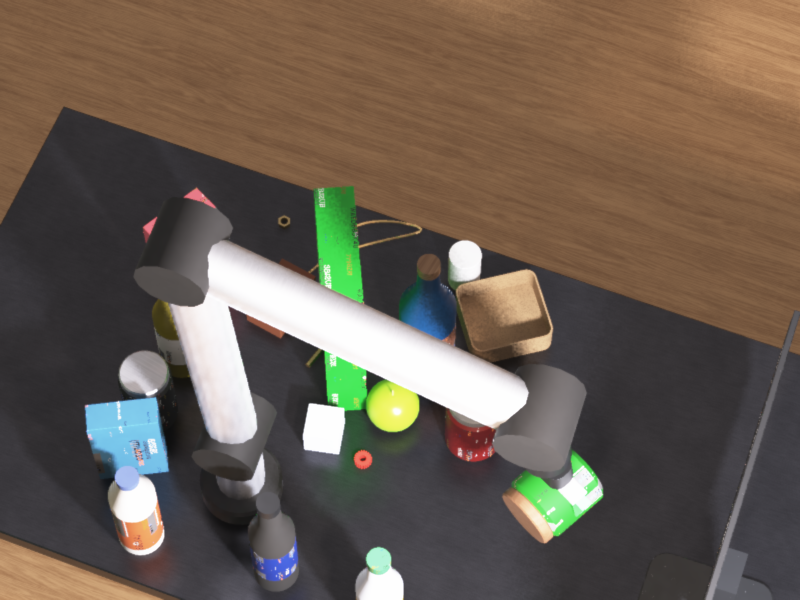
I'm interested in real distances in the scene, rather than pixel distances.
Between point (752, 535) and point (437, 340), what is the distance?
730 mm

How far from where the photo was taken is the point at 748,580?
312.0 centimetres

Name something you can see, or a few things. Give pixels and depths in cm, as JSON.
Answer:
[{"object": "box", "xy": [126, 436], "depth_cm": 308.7}]

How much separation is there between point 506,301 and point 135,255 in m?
0.531

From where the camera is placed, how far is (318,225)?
10.003 ft

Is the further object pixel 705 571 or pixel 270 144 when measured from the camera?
pixel 270 144

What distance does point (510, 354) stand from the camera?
327.3 cm

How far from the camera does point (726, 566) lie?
2841mm

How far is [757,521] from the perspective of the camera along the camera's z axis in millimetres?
3170

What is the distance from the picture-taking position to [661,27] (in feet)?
14.831

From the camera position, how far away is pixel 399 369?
8.584ft

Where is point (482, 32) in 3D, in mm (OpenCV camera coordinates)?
(158, -511, 4515)

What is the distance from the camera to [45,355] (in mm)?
3284

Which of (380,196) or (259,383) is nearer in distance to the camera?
(259,383)

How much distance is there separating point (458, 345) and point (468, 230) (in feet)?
3.413

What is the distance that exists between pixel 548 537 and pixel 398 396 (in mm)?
398

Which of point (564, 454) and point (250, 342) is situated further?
point (250, 342)

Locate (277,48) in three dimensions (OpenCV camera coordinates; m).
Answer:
(-0.233, -0.479, 4.497)
